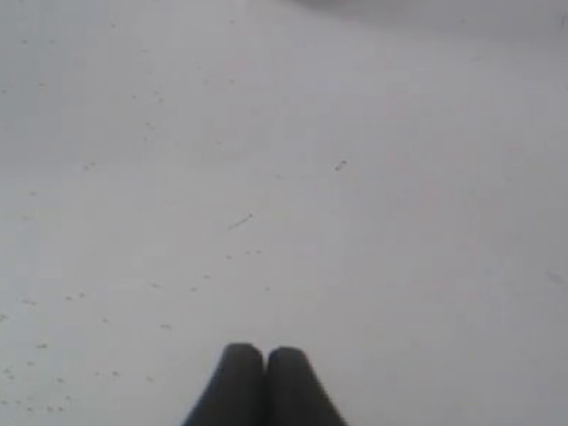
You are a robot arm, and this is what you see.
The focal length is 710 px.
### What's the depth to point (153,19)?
Roughly 16.2 inches.

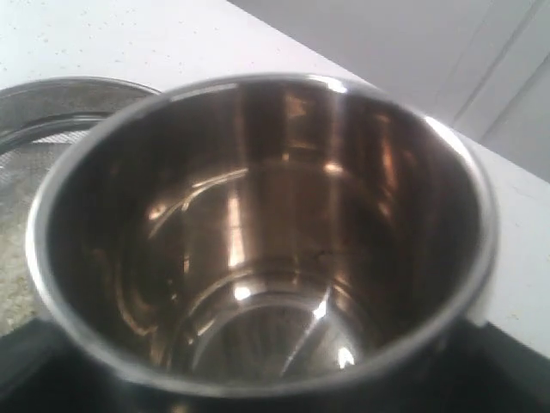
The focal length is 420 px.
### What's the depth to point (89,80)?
Roughly 11.7 inches.

